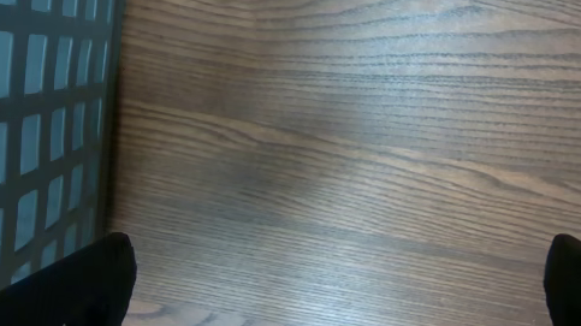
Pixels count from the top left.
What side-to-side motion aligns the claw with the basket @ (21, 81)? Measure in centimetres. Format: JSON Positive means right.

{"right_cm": -13.6}

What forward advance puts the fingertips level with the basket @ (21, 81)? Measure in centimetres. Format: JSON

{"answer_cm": 8.7}

